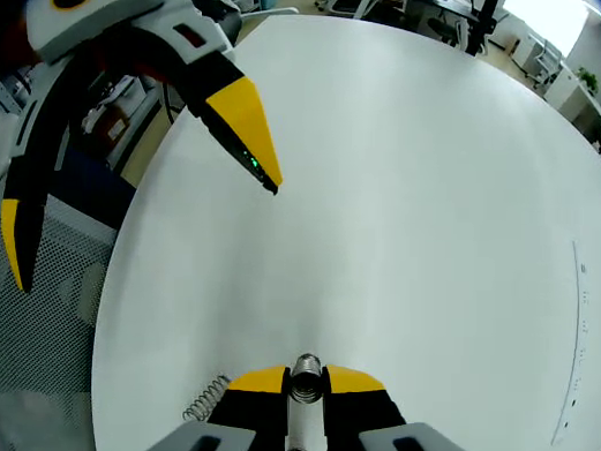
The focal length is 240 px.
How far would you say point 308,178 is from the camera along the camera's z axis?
21.2 cm

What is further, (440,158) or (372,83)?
(372,83)

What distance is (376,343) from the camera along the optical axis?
0.514 feet

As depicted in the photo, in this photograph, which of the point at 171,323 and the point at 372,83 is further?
the point at 372,83

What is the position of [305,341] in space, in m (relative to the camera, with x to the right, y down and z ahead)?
(0.003, 0.083, 0.159)

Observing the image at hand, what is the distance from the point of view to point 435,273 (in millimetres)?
175

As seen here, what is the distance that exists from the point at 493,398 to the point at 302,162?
0.946 ft

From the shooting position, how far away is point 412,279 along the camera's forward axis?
17.4 cm

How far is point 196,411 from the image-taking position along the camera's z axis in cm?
13.6

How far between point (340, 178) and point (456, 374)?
0.20 m

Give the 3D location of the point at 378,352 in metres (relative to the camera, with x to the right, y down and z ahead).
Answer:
(0.057, 0.092, 0.154)

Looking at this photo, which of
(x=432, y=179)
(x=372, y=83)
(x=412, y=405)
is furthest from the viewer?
(x=372, y=83)

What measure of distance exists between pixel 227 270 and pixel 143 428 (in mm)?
176

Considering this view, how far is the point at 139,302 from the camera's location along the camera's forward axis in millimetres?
173

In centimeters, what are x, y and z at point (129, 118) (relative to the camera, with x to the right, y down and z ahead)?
(-107.0, -71.5, 115.3)

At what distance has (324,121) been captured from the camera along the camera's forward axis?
0.24m

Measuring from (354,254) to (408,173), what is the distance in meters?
0.10

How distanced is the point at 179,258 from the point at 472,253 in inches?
10.17

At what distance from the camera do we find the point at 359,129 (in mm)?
236

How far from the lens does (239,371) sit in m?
0.15

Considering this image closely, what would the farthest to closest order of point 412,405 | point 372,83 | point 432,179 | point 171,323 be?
point 372,83
point 432,179
point 171,323
point 412,405

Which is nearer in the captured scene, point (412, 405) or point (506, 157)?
point (412, 405)

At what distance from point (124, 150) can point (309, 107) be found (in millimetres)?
1411
